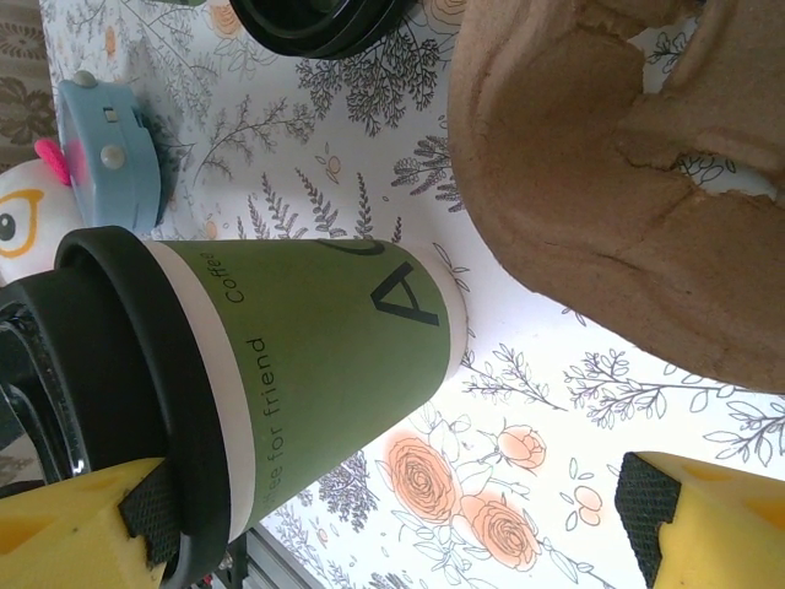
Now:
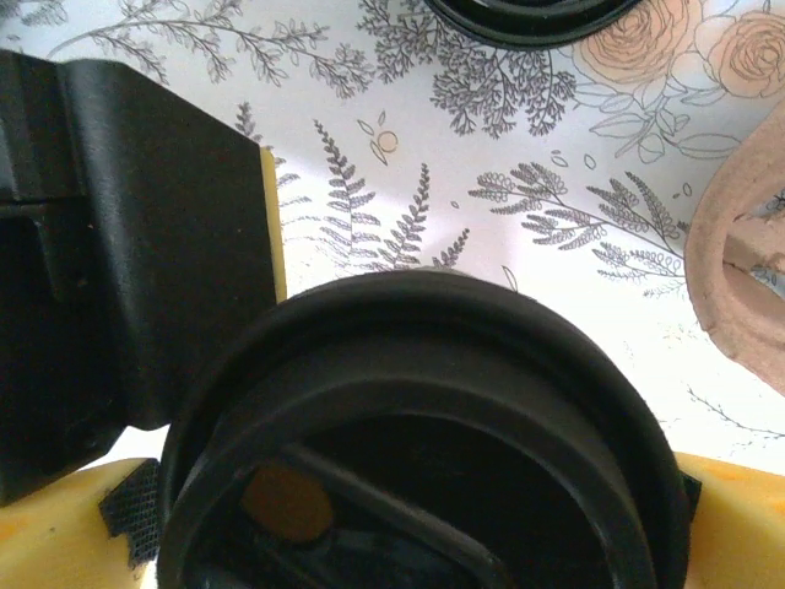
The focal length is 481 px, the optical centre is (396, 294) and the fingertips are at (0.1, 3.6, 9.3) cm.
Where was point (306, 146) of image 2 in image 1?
[295, 189]
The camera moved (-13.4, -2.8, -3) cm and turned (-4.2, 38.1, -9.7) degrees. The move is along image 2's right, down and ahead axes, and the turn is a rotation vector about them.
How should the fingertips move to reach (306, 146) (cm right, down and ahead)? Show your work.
In image 1: (295, 189)
Lens distortion: small
Without the rotation = (295, 189) rotated by (4.2, -38.1, 9.7) degrees = (-143, 25)
Parallax in x = -143 − 306 = -449 px
Pixels from centre = -143 − 396 = -539 px
Depth = (focal length × move right − pixels from centre × move ahead) ÷ parallax = (481 × (-13.4) − (-539) × (-3)) ÷ (-449) = (-6445.4 − 1617) ÷ (-449) = -8062.4 ÷ (-449) = 18.0 cm
Right of the camera = (x − centre x) × depth ÷ focal length = (306 − 396) × 18.0 ÷ 481 = -3.4 cm
Down from the camera = (y − centre y) × depth ÷ focal length = (146 − 294) × 18.0 ÷ 481 = -5.5 cm
From the fingertips = (right, down, depth) − fingertips = (-3.4, -5.5, 18.0) − (0.1, 3.6, 9.3) = (-3.5, -9.1, 8.7) cm
Would closing now pinch that exact spot? no
